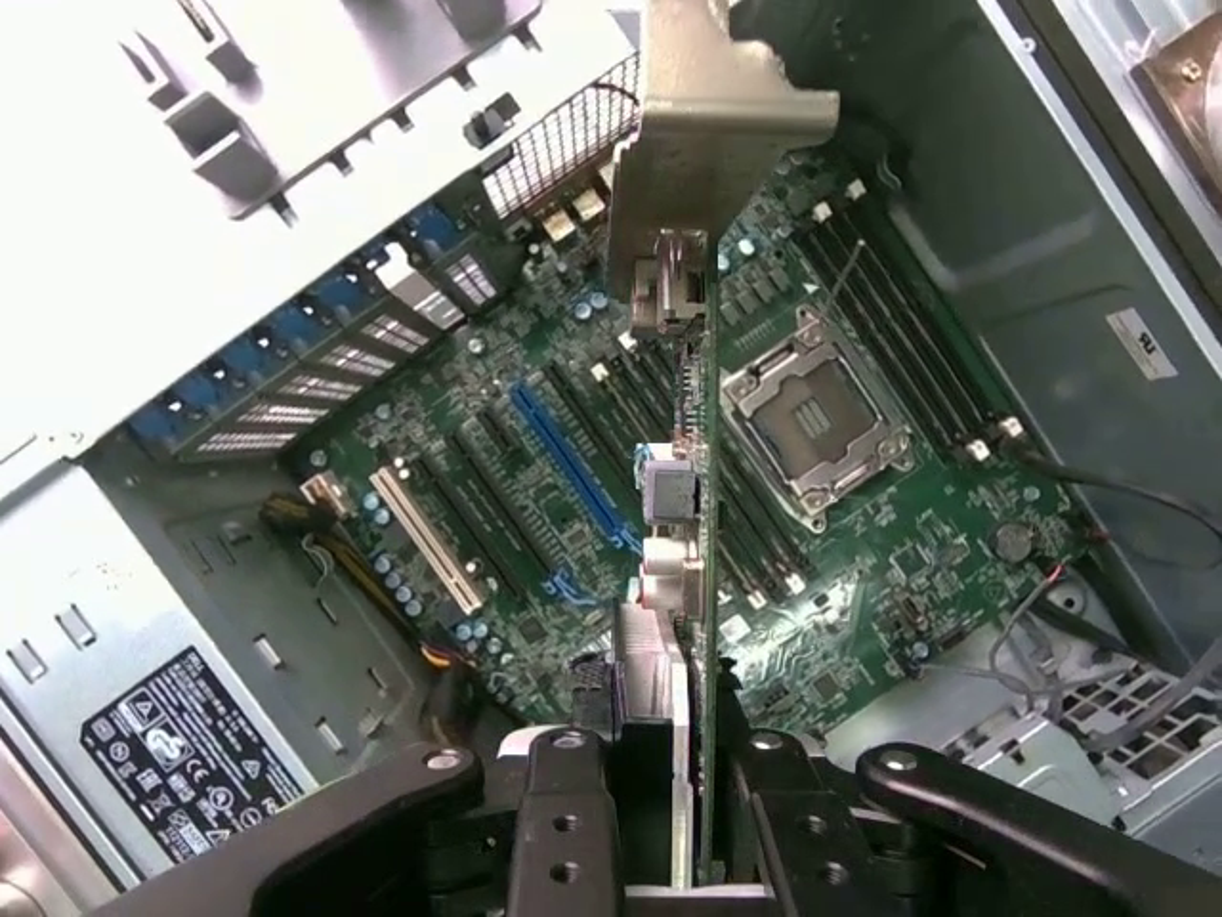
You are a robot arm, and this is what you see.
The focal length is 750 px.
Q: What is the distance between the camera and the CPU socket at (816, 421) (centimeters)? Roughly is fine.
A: 39 centimeters
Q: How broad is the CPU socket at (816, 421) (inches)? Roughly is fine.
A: 3 inches
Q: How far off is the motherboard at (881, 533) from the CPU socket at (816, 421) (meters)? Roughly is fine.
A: 0.07 meters
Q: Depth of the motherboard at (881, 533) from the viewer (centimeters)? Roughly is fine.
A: 39 centimeters
